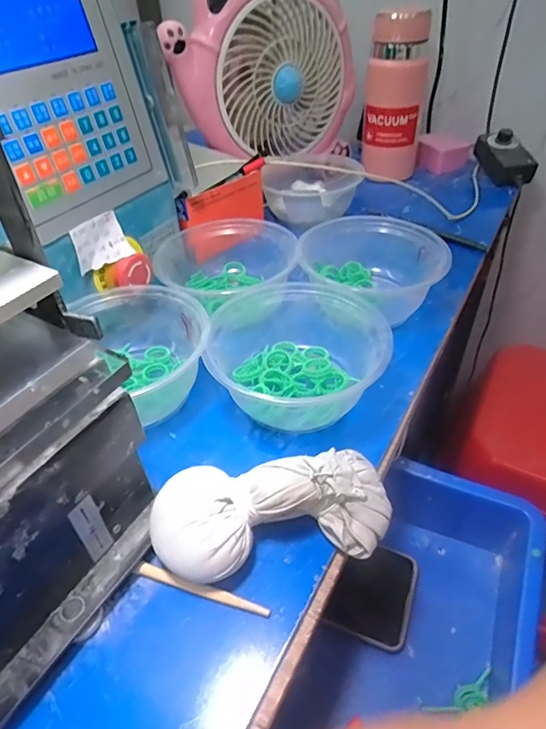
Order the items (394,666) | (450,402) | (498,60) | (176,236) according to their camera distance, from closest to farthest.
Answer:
(394,666)
(176,236)
(498,60)
(450,402)

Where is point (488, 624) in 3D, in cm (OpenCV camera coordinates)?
(17.1, 20.5, 36.9)

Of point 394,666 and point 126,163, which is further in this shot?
point 126,163

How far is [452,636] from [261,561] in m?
0.20

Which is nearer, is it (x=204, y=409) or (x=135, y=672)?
(x=135, y=672)

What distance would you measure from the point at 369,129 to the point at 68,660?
668 millimetres

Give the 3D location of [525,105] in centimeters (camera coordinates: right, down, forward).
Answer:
(37.7, -38.5, 69.7)

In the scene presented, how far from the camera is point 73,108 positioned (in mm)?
350

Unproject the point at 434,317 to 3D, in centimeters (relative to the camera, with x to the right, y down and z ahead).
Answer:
(15.5, -4.5, 44.7)

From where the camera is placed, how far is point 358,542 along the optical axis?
0.27 metres

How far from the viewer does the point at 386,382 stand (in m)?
0.38

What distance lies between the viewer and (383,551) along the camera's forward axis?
0.41 m

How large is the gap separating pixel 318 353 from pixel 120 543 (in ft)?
0.69

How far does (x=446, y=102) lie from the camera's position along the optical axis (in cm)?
74.1

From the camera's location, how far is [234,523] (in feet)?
0.86

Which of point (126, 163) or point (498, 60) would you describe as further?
point (498, 60)

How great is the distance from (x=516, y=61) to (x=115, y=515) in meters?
0.82

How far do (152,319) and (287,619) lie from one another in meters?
0.26

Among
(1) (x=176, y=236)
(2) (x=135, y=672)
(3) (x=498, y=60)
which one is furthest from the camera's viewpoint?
(3) (x=498, y=60)

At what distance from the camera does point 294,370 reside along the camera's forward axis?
37.7 cm

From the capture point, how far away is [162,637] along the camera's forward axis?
0.25 metres

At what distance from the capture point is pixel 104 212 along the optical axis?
389 mm

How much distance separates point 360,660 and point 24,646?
0.24 meters
